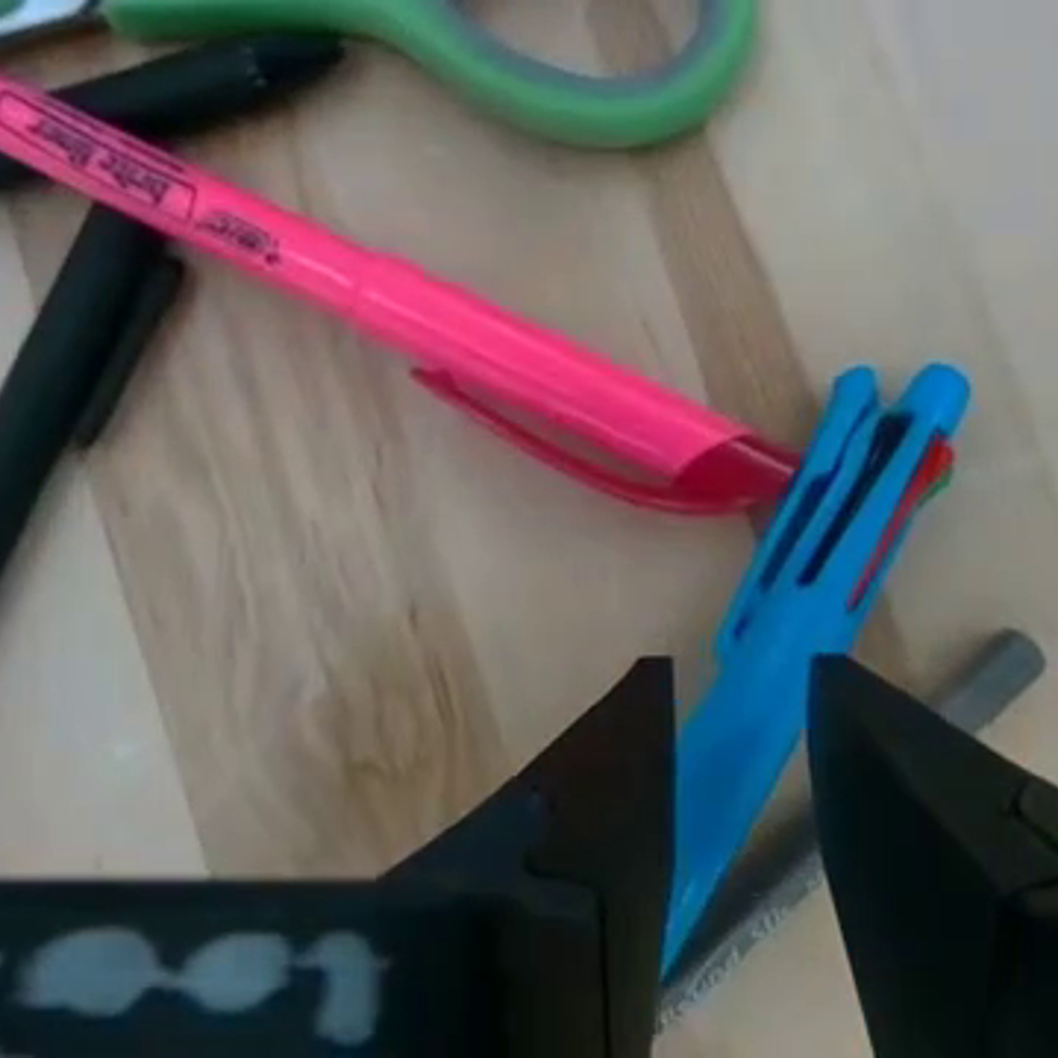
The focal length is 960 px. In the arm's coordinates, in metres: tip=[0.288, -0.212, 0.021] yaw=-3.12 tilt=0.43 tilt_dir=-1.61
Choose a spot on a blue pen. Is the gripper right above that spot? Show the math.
Blue pen: pixel (850, 504)
Spot straight below the gripper: (740, 695)
Offset right in the picture ≈ 0.015 m
Offset up in the picture ≈ 0.025 m
Picture right, in the arm's axes = (cos(yaw), sin(yaw)) = (cos(-3.12), sin(-3.12)) = (-1.000, -0.022)
Picture up, in the arm's axes = (-sin(yaw), cos(yaw)) = (0.022, -1.000)
Move = offset right * picture right + offset up * picture up = 0.015 * (-1.000, -0.022) + 0.025 * (0.022, -1.000) = (-0.014, -0.025) m
Goal = tip + move = (0.288, -0.212) + (-0.014, -0.025) = (0.274, -0.237) m
Length of the move = sqrt((-0.014)^2 + (-0.025)^2) = 0.029 m
Lined up (within 0.02 m)? 0.029 >= 0.02, so no
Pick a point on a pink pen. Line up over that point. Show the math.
Pink pen: pixel (307, 265)
Spot straight below the gripper: (740, 695)
Offset right in the picture ≈ -0.057 m
Offset up in the picture ≈ 0.056 m
Picture right, in the arm's axes = (cos(yaw), sin(yaw)) = (cos(-3.12), sin(-3.12)) = (-1.000, -0.022)
Picture up, in the arm's axes = (-sin(yaw), cos(yaw)) = (0.022, -1.000)
Move = offset right * picture right + offset up * picture up = -0.057 * (-1.000, -0.022) + 0.056 * (0.022, -1.000) = (0.058, -0.055) m
Goal = tip + move = (0.288, -0.212) + (0.058, -0.055) = (0.346, -0.267) m
Length of the move = sqrt(0.058^2 + (-0.055)^2) = 0.080 m
Lined up to begin with (within 0.02 m)? 0.080 >= 0.02, so no
